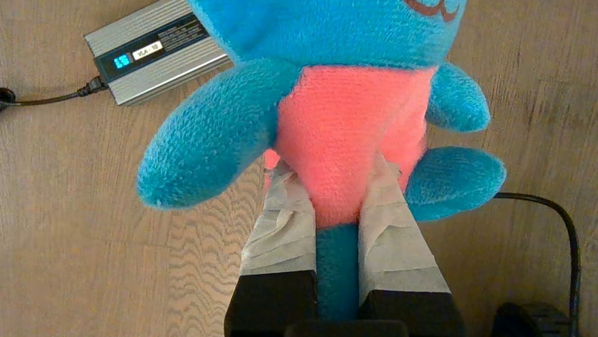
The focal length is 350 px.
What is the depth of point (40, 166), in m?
0.545
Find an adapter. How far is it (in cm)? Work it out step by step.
Position in the image: (154, 48)
Edges: (137, 11), (173, 86)
Size in pixels = sqrt((173 - 137)**2 + (86 - 11)**2) = 83 px
Actual size ~ 10.5 cm
Distance = focal length * actual size / size in pixels = 350 * 10.5 / 83 = 44.3 cm
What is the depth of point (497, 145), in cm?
52.7
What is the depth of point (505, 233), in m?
0.548
